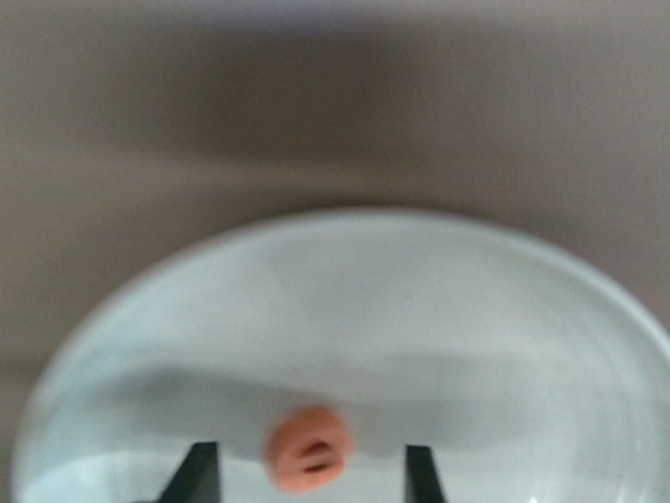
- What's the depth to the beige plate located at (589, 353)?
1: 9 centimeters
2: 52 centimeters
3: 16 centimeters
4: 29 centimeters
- 3: 16 centimeters
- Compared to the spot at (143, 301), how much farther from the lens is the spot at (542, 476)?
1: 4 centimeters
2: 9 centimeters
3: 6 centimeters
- 1: 4 centimeters
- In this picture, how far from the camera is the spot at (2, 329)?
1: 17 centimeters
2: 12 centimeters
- 1: 17 centimeters
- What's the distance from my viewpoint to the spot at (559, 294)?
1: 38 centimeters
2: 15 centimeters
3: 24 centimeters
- 2: 15 centimeters
